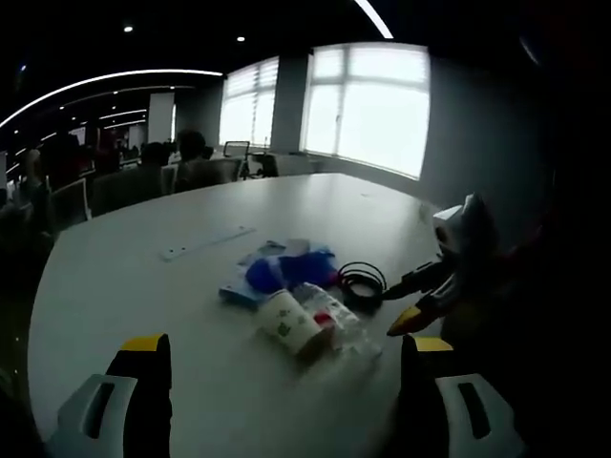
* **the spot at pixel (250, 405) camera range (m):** 0.181
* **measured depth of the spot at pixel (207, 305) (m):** 0.319
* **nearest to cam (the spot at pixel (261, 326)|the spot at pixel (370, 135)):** spot at pixel (261, 326)
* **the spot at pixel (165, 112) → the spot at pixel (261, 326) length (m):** 5.857
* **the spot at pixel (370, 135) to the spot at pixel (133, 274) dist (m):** 2.516
